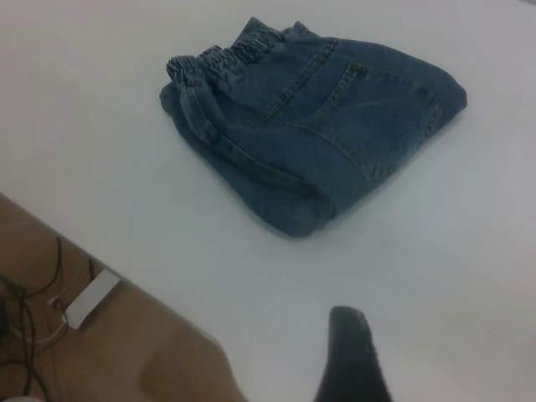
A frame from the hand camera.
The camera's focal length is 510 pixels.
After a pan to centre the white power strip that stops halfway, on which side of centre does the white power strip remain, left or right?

left

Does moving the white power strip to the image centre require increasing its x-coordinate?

yes

